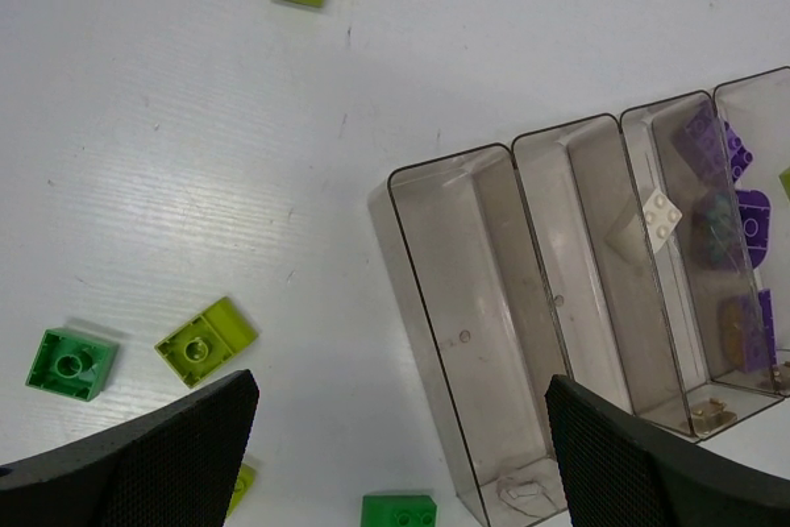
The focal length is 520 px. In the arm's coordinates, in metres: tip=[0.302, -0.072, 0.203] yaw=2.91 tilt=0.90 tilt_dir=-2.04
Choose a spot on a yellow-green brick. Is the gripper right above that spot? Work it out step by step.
Yellow-green brick: at (220, 332)
Where the gripper would land: (325, 342)
Offset right in the image ≈ -0.063 m
Offset up in the image ≈ 0.007 m
Image right, in the arm's axes = (cos(yaw), sin(yaw)) = (cos(2.91), sin(2.91)) = (-0.973, 0.230)
Image up, in the arm's axes = (-sin(yaw), cos(yaw)) = (-0.230, -0.973)
Move = offset right × image right + offset up × image up = -0.063 × (-0.973, 0.230) + 0.007 × (-0.230, -0.973) = (0.060, -0.021) m
New position = tip + move = (0.302, -0.072) + (0.060, -0.021) = (0.362, -0.093) m
Distance to move = √(0.060² + (-0.021)²) = 0.064 m
Lined up (within 0.02 m)? 0.064 ≥ 0.02, so no
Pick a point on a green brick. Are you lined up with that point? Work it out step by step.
Green brick: at (396, 523)
Where the gripper would land: (325, 342)
Offset right in the image ≈ 0.044 m
Offset up in the image ≈ -0.117 m
Image right, in the arm's axes = (cos(yaw), sin(yaw)) = (cos(2.91), sin(2.91)) = (-0.973, 0.230)
Image up, in the arm's axes = (-sin(yaw), cos(yaw)) = (-0.230, -0.973)
Move = offset right × image right + offset up × image up = 0.044 × (-0.973, 0.230) + (-0.117) × (-0.230, -0.973) = (-0.016, 0.124) m
New position = tip + move = (0.302, -0.072) + (-0.016, 0.124) = (0.286, 0.052) m
Distance to move = √((-0.016)² + 0.124²) = 0.125 m
Lined up (within 0.02 m)? 0.125 ≥ 0.02, so no
